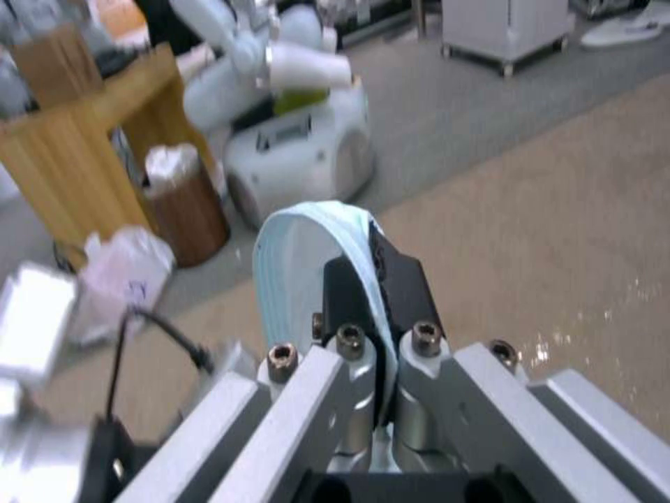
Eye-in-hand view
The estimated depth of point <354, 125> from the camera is 111.5cm.
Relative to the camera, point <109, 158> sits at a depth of 110.3cm.
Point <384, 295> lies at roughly 10.8cm from the camera.
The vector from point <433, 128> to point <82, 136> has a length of 124.1cm.
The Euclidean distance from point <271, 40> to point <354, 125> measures 32.1cm.
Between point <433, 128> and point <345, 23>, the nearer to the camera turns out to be point <433, 128>.
